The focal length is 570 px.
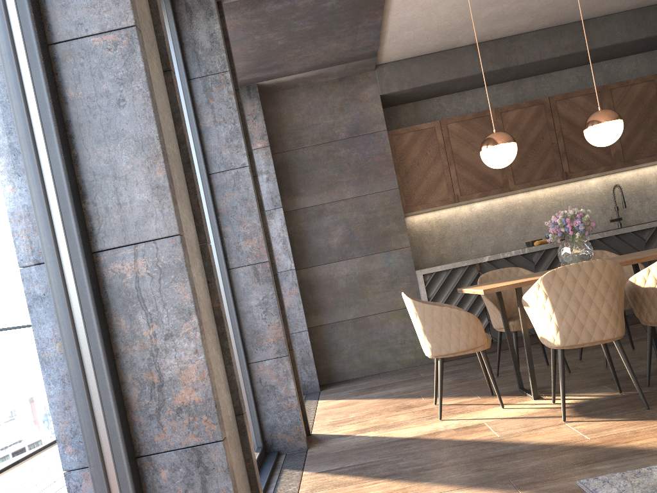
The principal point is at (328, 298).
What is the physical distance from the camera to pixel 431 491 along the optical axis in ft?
8.18

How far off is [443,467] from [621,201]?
4.66 m

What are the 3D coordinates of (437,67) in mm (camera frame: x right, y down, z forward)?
(1095, -2315, 5672)

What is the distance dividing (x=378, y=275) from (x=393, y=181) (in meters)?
0.96

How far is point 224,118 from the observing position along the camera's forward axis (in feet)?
11.5

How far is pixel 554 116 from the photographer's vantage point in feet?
19.0

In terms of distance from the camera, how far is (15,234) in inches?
52.0

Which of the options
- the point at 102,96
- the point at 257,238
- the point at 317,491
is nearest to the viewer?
the point at 102,96

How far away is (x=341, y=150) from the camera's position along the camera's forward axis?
572cm

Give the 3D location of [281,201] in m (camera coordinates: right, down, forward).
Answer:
(-0.47, -0.98, 5.75)

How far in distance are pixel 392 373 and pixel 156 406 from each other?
4.17m

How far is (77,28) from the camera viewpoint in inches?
63.2

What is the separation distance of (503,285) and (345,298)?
254cm

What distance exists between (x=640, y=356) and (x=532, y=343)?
1.47m

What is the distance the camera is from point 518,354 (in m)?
4.13

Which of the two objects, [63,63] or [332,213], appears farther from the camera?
[332,213]

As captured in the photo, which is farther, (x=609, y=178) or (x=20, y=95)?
(x=609, y=178)

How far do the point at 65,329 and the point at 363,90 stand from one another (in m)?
4.87

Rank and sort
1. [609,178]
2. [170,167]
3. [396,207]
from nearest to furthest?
[170,167] < [396,207] < [609,178]

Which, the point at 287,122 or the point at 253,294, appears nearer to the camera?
the point at 253,294

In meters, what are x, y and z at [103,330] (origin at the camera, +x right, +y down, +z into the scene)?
(-0.63, 0.09, 1.59)

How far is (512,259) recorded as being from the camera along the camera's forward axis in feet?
18.5

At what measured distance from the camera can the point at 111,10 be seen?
63.0 inches
